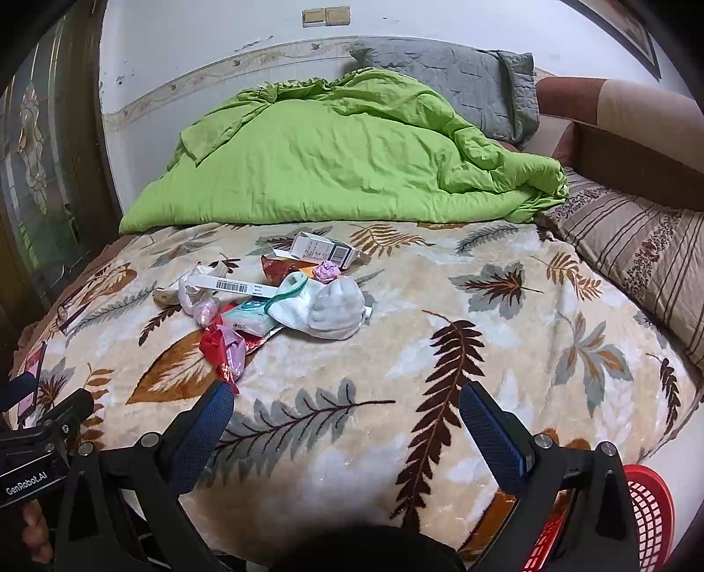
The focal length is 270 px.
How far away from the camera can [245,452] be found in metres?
0.182

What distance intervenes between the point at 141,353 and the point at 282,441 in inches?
8.79

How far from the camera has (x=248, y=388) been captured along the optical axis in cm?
23.1

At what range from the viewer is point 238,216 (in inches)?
22.81

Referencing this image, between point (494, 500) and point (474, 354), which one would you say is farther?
point (474, 354)

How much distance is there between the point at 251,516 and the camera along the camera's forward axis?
0.146 m

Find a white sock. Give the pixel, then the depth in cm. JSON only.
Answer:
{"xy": [325, 308], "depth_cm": 25.9}

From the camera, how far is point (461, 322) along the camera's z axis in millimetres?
294

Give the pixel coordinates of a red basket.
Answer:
(650, 518)

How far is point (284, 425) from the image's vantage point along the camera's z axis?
0.202 meters

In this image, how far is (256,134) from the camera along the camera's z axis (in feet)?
1.945

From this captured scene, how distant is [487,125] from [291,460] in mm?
1013

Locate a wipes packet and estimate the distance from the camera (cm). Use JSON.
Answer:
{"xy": [248, 318], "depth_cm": 26.9}

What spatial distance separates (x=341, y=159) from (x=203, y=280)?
0.490 m

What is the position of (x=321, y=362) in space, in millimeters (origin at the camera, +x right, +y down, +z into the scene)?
(-25, 57, 258)

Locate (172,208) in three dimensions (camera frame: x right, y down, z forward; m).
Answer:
(-0.461, -0.254, 0.573)

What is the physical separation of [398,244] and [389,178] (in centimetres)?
26.1

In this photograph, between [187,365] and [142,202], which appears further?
[142,202]

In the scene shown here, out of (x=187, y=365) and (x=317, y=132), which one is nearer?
(x=187, y=365)

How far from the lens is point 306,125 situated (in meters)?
0.620

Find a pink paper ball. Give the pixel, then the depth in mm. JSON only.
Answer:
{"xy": [327, 271], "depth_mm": 331}
